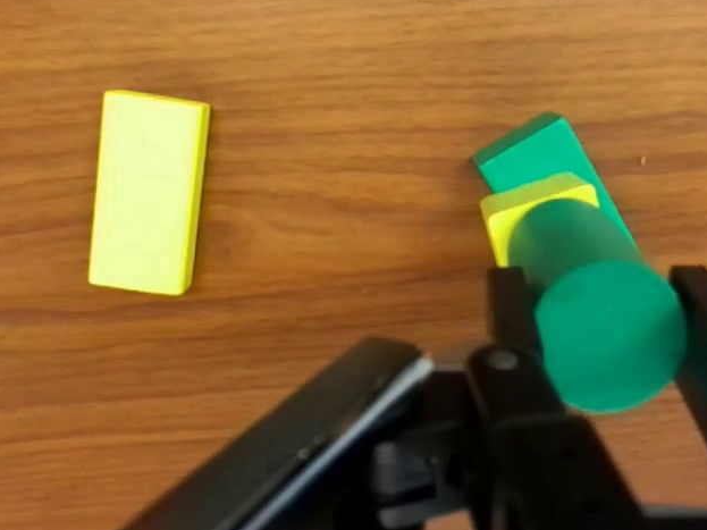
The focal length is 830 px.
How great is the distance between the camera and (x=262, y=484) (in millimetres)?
100

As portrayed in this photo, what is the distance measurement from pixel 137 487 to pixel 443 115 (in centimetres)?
16.5

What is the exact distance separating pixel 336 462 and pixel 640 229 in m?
0.188

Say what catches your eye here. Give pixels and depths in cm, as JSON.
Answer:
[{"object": "green arch block", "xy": [550, 153], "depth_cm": 22.9}]

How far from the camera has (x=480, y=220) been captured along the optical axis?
26.7cm

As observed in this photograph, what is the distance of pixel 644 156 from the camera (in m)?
0.257

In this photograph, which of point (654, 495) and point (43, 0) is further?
point (654, 495)

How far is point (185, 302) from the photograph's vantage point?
0.931 ft

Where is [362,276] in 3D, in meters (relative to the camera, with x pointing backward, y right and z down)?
(-0.276, 0.003, 0.004)

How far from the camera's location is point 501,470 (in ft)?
0.324

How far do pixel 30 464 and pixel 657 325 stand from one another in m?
0.231

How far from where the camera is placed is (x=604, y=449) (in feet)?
0.314

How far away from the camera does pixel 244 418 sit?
0.292 meters

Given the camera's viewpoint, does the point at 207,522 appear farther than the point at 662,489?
No

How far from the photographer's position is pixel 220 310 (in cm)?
28.3

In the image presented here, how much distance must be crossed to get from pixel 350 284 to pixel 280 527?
184 mm

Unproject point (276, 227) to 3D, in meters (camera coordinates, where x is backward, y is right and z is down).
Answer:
(-0.275, -0.024, -0.012)
